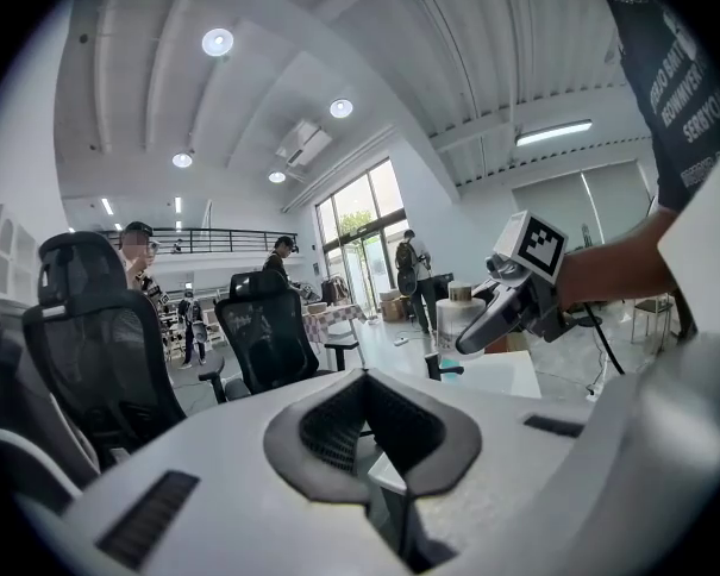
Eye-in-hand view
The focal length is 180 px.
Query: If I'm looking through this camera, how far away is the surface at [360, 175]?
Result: 16.8 ft.
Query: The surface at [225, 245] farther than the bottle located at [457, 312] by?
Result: 15.3 ft.
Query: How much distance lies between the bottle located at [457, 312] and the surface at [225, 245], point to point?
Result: 21.6 ft.
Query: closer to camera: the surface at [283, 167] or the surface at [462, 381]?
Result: The surface at [462, 381].
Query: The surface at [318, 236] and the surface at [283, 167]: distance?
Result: 8.6 ft.
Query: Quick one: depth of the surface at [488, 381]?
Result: 1.9 ft.
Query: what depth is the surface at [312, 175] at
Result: 17.2 ft.
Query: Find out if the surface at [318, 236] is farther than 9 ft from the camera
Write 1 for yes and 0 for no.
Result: 1
